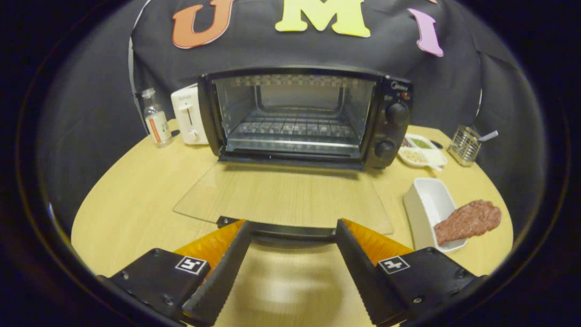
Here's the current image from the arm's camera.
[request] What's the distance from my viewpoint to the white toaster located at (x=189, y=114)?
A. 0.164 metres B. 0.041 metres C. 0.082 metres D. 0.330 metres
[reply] D. 0.330 metres
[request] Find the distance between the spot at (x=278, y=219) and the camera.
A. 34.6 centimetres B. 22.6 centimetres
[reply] B. 22.6 centimetres
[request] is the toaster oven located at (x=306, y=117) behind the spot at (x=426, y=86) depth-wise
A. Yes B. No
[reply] B. No
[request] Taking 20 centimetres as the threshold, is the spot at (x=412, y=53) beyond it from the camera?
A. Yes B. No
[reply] A. Yes
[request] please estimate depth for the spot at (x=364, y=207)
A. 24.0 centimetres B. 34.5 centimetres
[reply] A. 24.0 centimetres
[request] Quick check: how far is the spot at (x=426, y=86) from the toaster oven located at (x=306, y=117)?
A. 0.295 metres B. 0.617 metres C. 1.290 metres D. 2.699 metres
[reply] B. 0.617 metres
